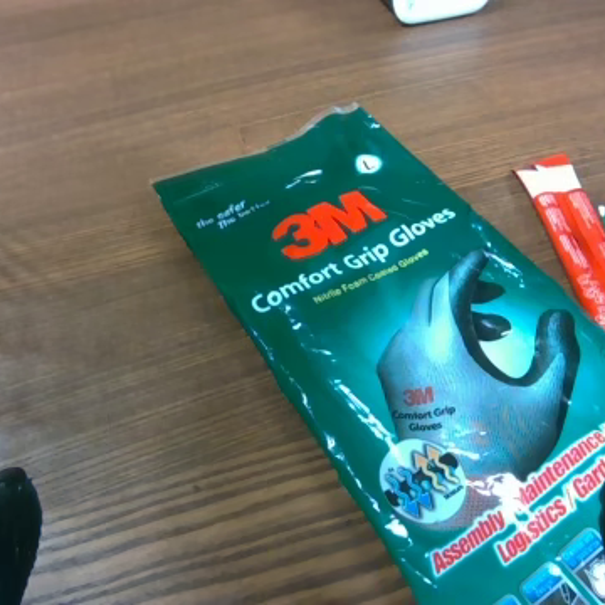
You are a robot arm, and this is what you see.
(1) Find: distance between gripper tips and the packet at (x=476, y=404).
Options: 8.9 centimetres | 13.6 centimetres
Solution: 13.6 centimetres
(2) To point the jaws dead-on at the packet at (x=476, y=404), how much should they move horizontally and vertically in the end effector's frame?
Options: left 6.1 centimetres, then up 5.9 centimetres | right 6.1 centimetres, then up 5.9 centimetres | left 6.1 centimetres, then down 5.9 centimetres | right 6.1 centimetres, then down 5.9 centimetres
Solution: right 6.1 centimetres, then down 5.9 centimetres
